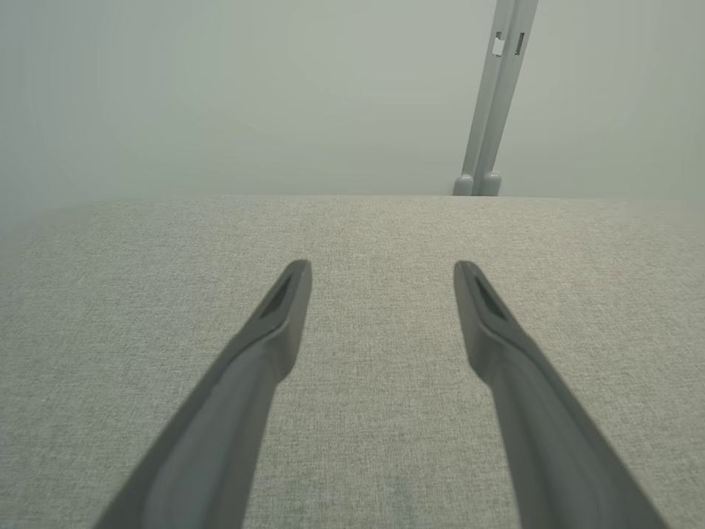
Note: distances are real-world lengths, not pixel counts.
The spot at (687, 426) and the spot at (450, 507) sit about 15 cm from each other.
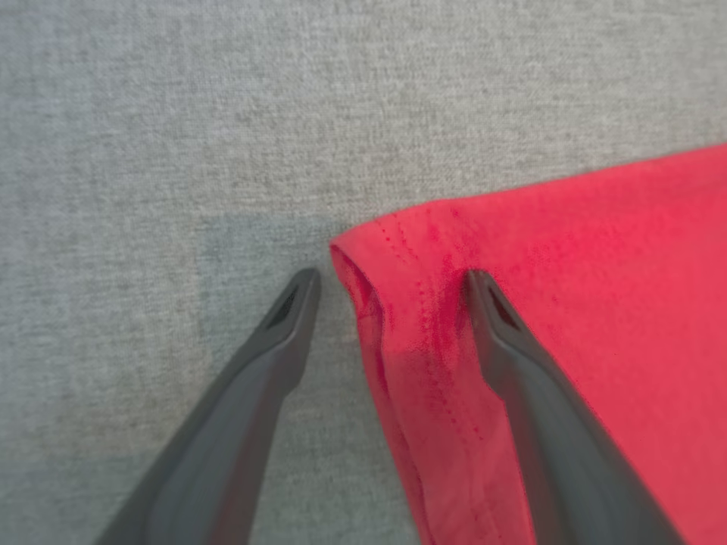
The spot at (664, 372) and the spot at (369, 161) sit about 10 cm from each other.
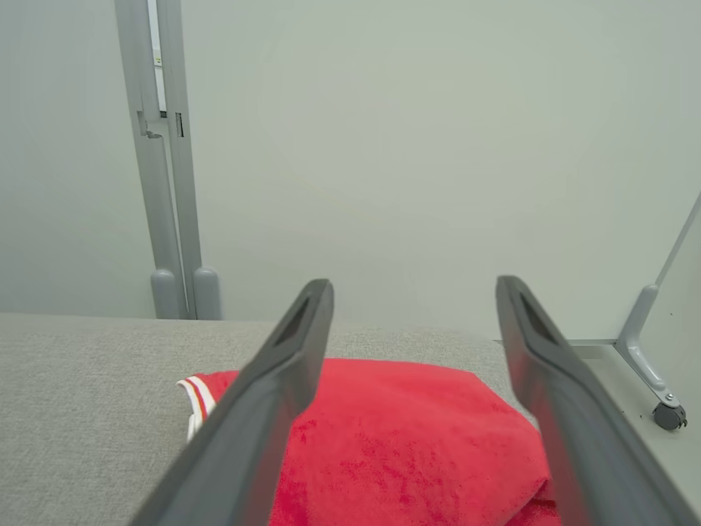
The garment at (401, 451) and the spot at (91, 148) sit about 59 cm from each other.
